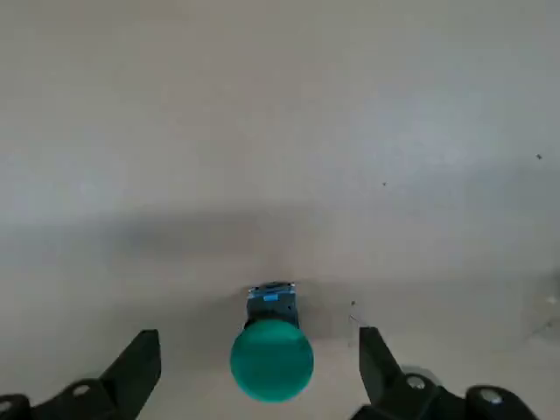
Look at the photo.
What's the 3D distance pixel x=275, y=90 to pixel x=163, y=131, in cm?
=> 7.8 cm
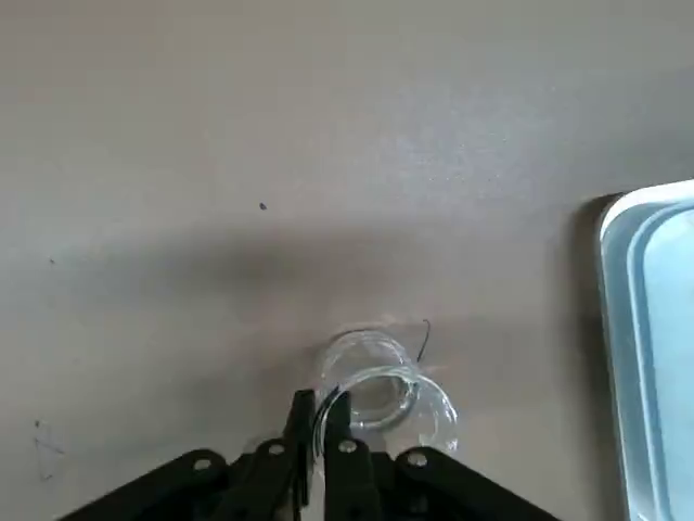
What's the 3D distance pixel x=657, y=61 to pixel x=491, y=271, in cm?
=> 11.5 cm
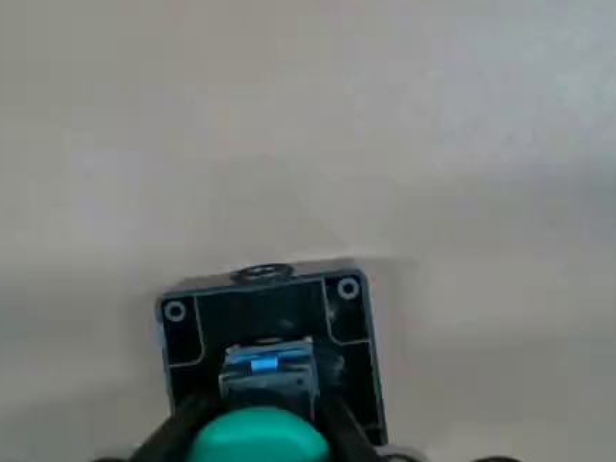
What's the 3D distance pixel x=561, y=6 to pixel x=381, y=124, in cm?
=> 8.1 cm
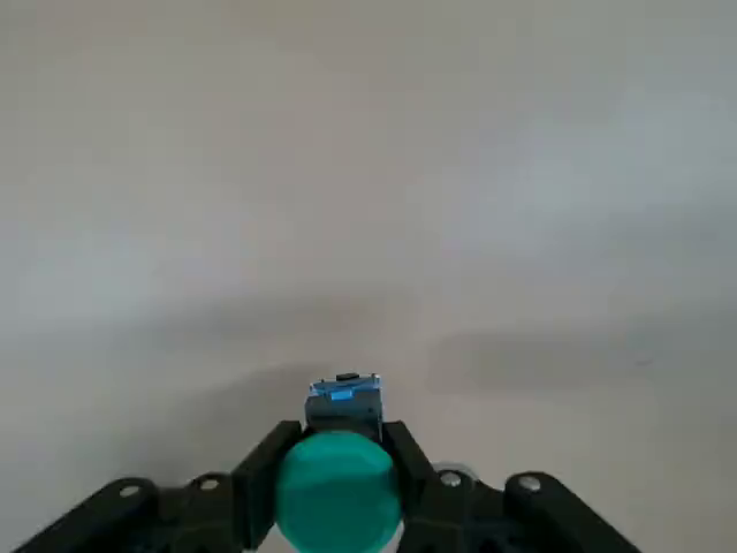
What's the 3D distance pixel x=114, y=455 to pixel x=192, y=156, in cm?
=> 21.6 cm
